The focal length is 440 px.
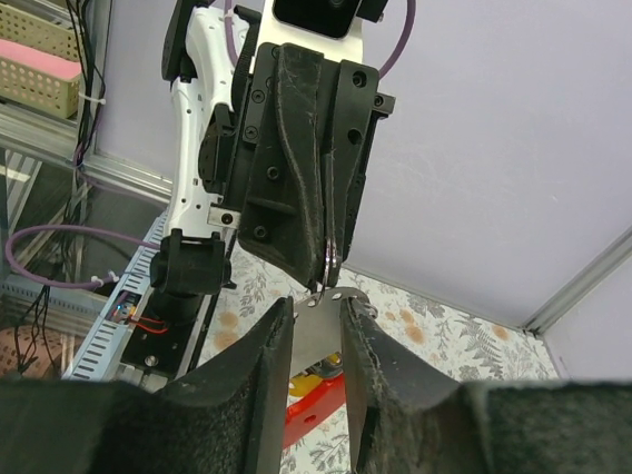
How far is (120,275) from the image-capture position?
0.641m

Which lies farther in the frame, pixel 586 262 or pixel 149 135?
pixel 586 262

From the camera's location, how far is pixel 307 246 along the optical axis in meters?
0.163

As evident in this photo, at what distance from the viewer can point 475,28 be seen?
65.1cm

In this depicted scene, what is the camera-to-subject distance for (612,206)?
32.05 inches

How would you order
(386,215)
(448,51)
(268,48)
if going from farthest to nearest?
(386,215), (448,51), (268,48)

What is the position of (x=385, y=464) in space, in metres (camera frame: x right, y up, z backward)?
(0.009, -0.029, -0.055)

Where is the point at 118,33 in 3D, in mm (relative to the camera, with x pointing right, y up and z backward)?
(-305, 314, -681)

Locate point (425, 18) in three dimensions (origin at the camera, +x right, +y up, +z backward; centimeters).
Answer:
(16.2, 32.2, -64.8)

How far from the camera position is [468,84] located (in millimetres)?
699

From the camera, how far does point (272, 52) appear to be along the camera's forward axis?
8.53 inches

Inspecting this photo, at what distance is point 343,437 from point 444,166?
0.490m

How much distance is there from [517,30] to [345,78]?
1.877ft

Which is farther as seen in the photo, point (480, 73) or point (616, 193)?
point (616, 193)

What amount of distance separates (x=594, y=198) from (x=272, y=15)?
31.25 inches

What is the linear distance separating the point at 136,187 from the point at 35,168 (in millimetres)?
239

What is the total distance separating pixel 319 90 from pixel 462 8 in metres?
0.543

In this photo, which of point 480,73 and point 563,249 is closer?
point 480,73

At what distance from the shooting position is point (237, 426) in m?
0.047

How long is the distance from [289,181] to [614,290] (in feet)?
2.933

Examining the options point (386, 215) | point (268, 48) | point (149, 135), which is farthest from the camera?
point (386, 215)

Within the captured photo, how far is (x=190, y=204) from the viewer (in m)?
0.510

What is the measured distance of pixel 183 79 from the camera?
1.716 ft
